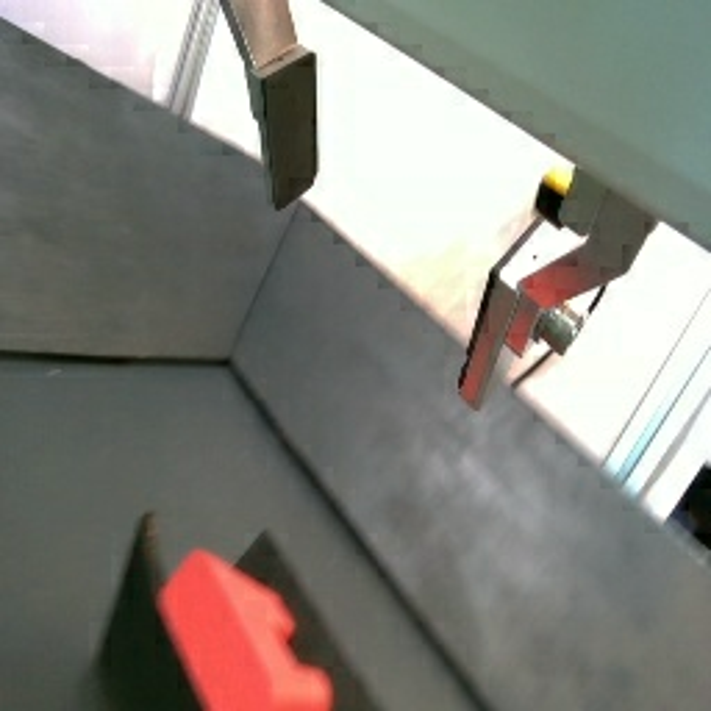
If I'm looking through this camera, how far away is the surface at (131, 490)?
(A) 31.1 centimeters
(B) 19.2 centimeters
(A) 31.1 centimeters
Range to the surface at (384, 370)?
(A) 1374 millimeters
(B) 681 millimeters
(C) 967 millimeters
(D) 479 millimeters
(D) 479 millimeters
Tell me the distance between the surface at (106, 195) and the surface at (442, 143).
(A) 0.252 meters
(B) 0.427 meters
(B) 0.427 meters
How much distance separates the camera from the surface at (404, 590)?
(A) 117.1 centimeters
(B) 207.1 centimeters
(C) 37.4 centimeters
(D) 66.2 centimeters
(C) 37.4 centimeters
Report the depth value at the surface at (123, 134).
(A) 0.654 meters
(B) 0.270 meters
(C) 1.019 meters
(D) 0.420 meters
(D) 0.420 meters
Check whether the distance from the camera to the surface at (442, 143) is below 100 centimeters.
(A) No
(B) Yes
(B) Yes
